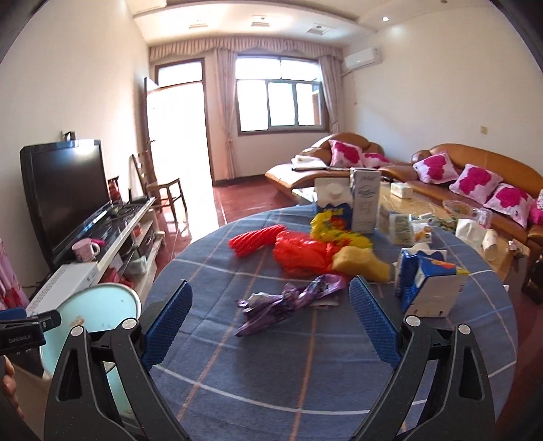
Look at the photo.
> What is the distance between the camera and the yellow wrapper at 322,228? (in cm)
I'd estimate 36 cm.
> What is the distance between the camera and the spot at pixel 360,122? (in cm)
I'd estimate 335 cm.
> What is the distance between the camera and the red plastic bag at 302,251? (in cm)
I'd estimate 30 cm.
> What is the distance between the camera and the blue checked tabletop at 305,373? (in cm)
I'd estimate 16 cm.
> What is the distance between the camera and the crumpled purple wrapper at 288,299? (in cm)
I'd estimate 21 cm.
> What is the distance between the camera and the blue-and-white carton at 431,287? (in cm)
I'd estimate 16 cm.
